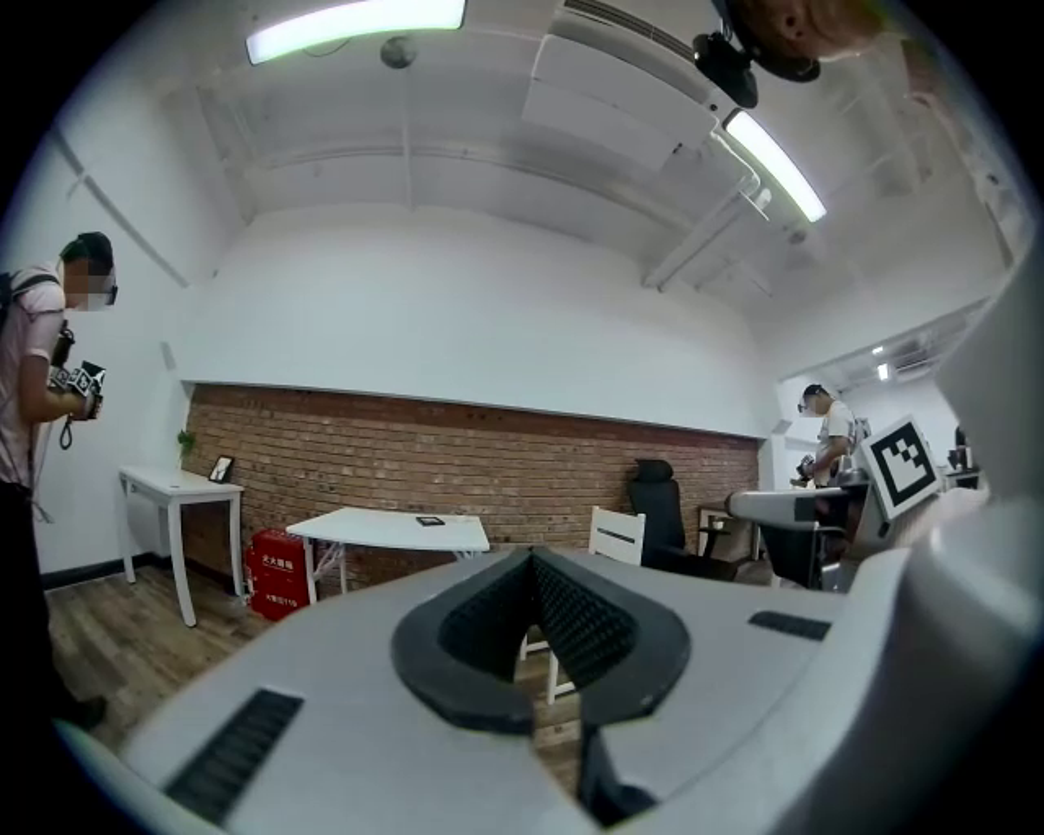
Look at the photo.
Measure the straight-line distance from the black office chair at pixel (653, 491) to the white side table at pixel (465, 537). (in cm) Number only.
127.9

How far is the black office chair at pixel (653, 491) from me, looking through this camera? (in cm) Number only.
155.2

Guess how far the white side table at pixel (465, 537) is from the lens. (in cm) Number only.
96.0

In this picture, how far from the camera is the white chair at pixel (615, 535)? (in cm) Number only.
110.9

